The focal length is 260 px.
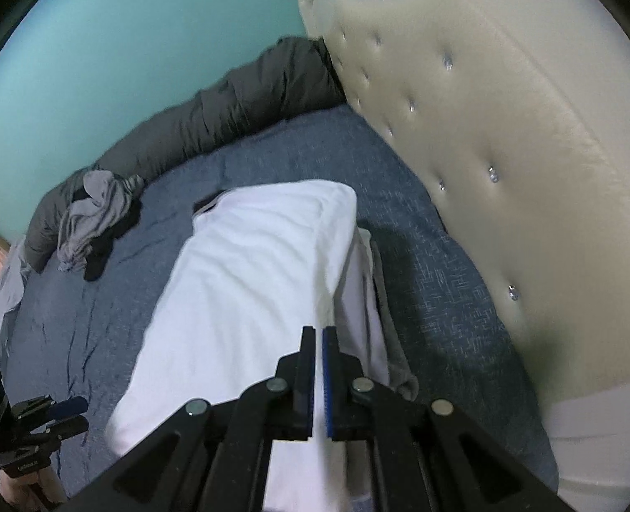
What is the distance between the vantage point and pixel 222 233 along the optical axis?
276 millimetres

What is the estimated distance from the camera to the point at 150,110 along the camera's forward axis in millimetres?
792

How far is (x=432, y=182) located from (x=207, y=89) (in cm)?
74.7

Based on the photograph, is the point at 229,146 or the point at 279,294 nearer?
the point at 279,294

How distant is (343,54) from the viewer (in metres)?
0.483

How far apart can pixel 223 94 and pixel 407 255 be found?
677 millimetres

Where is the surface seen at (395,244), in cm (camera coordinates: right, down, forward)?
(11.1, -1.6, 34.4)

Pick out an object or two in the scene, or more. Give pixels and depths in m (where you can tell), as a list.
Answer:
- dark grey rolled duvet (217, 108): 0.627 m
- crumpled grey garment (92, 216)

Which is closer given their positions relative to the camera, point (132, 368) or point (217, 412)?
point (217, 412)

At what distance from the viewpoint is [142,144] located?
0.711 m

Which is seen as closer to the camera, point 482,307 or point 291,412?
point 291,412

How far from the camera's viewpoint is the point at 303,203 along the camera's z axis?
0.249 metres

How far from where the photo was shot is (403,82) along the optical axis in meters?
0.312

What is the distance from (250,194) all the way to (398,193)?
0.236m

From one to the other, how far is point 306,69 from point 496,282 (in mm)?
649

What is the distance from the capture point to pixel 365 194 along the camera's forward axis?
1.384 ft

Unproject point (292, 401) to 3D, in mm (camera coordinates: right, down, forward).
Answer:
(-7, 46, 72)

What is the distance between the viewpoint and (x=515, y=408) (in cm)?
17.5
